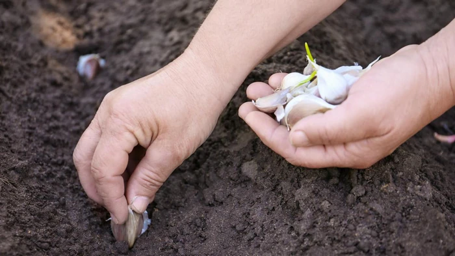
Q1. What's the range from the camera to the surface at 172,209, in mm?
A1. The depth is 504 millimeters.

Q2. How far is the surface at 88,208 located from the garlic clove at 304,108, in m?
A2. Around 0.172 meters.

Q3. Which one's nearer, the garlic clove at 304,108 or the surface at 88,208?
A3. That would be the garlic clove at 304,108.

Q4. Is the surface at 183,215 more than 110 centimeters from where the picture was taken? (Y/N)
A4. N

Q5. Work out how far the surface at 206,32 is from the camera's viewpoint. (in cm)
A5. About 48.6 centimeters.

